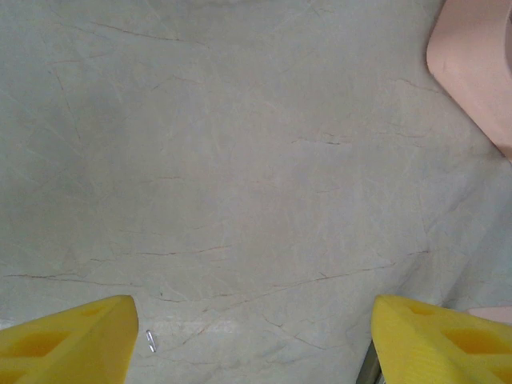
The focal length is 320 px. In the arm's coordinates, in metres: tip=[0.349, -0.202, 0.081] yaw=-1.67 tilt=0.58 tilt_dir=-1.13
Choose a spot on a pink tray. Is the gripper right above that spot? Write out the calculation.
Pink tray: pixel (470, 44)
Spot straight below the gripper: (188, 250)
Gap right in the image ≈ 0.148 m
Gap up in the image ≈ 0.100 m
Image right, in the arm's axes = (cos(yaw), sin(yaw)) = (cos(-1.67), sin(-1.67)) = (-0.099, -0.995)
Image up, in the arm's axes = (-sin(yaw), cos(yaw)) = (0.995, -0.099)
Move = gap right · image right + gap up · image up = 0.148 · (-0.099, -0.995) + 0.100 · (0.995, -0.099) = (0.085, -0.157) m
Target = tip + move = (0.349, -0.202) + (0.085, -0.157) = (0.434, -0.359) m
Distance to move = √(0.085² + (-0.157)²) = 0.179 m
Lined up (within 0.02 m)? 0.179 ≥ 0.02, so no
